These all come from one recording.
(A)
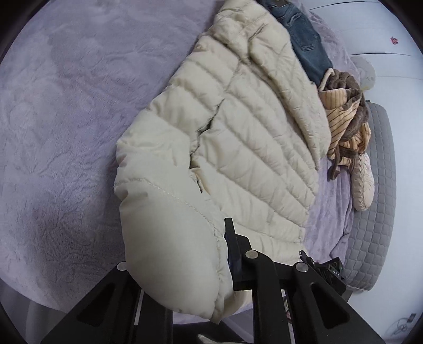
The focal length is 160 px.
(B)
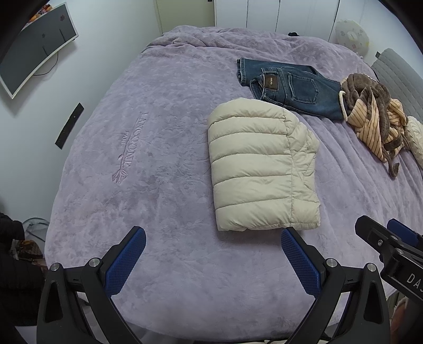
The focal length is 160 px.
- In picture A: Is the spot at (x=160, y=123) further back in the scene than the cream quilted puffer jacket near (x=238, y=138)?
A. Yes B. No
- B
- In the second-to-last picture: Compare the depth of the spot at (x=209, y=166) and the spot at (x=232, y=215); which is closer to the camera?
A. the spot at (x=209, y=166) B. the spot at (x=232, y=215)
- A
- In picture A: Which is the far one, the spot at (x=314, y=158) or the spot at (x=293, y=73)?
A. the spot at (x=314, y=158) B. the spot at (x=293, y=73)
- A
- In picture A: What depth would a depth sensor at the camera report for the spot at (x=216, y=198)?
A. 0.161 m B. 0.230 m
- A
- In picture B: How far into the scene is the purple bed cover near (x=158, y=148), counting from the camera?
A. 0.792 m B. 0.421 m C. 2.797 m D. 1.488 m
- B
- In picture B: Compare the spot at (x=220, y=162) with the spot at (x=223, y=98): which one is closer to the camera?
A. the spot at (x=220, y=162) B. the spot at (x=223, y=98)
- A
